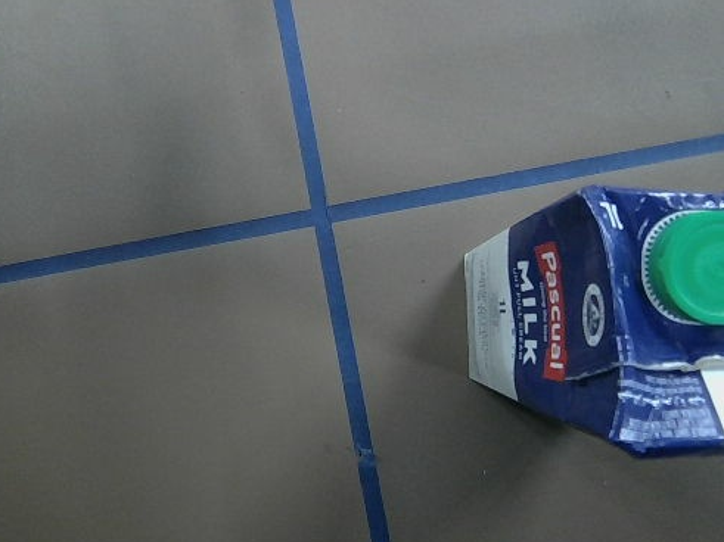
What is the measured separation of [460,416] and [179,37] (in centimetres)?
26.5

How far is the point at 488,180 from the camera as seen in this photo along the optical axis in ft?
1.266

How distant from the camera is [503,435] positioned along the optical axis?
0.377 m

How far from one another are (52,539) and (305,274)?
19.9 cm

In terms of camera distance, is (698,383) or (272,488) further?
(272,488)

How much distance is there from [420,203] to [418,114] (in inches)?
2.02

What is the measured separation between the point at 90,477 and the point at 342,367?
0.150 meters

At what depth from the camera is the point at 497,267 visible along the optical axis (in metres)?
0.293

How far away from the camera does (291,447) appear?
14.72 inches

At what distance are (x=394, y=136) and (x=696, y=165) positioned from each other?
0.169 metres

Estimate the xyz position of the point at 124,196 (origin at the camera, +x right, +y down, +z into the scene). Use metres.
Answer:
(-0.133, -0.042, 0.381)

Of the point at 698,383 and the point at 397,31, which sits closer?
the point at 698,383

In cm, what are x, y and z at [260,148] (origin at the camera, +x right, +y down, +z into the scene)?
(-5.7, -7.0, 38.4)

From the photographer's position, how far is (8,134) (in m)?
0.381

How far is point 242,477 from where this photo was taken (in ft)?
1.221

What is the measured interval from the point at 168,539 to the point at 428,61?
0.988 feet

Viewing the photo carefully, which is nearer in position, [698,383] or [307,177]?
[698,383]

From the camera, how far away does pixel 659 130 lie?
38.9 cm

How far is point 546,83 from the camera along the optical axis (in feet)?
1.279

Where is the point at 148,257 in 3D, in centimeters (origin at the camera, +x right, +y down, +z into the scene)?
(-11.9, -0.8, 37.9)

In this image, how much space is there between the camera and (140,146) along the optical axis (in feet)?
1.255
